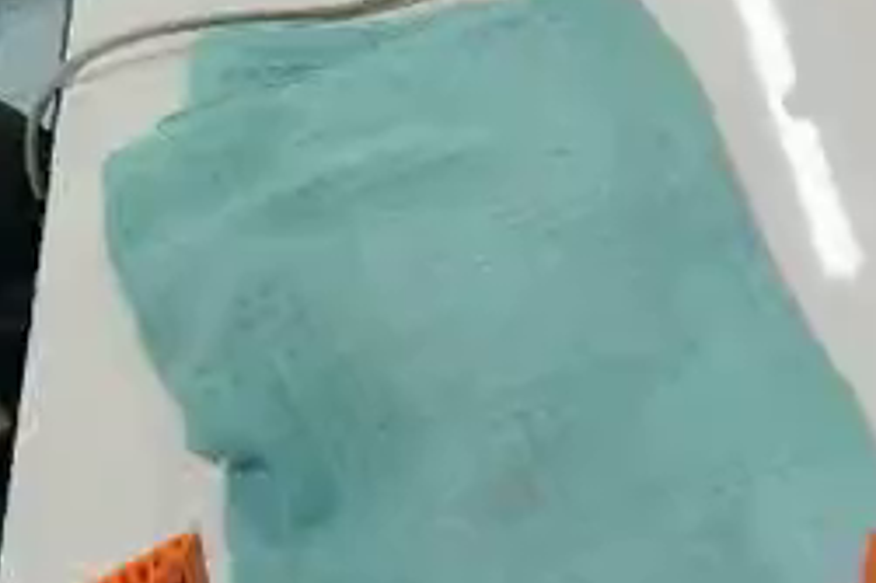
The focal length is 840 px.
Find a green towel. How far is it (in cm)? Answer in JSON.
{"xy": [514, 399], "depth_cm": 22.5}
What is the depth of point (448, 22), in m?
0.305
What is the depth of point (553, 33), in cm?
28.6
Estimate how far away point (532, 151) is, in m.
0.263
